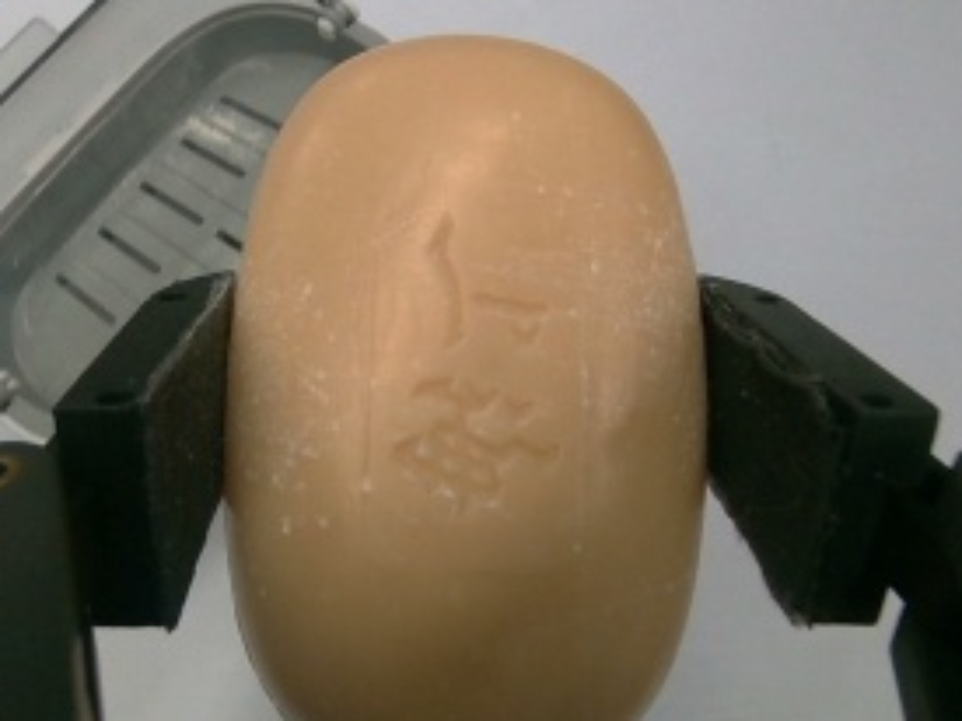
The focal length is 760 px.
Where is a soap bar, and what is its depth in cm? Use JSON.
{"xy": [467, 390], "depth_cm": 8.2}
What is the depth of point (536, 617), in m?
0.080
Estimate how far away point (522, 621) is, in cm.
8.0
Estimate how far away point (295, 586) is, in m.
0.083
